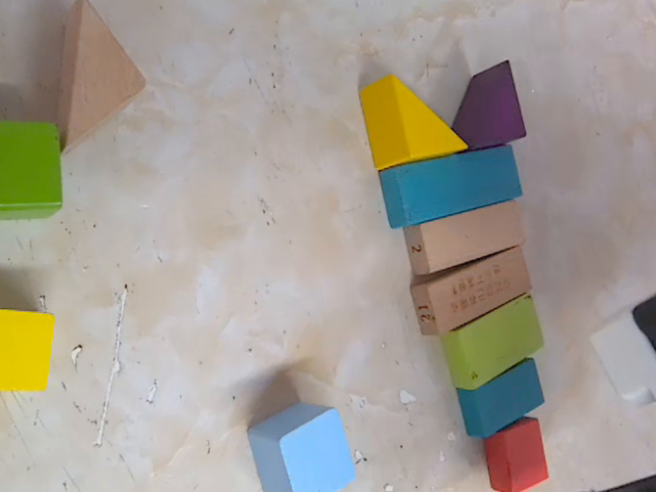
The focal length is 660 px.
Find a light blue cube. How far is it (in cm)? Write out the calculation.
Position in the image: (301, 453)
Opposite edges: (257, 473), (346, 444)
Apparent span = √((346 - 257)² + (473 - 444)²) = 94 px
Actual span ≈ 3.9 cm
Distance from the camera = focal length × actual span / apparent span = 660 × 3.9 / 94 = 27.4 cm
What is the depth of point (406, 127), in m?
0.32
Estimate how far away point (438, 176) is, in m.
0.34
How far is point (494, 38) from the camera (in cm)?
40.6
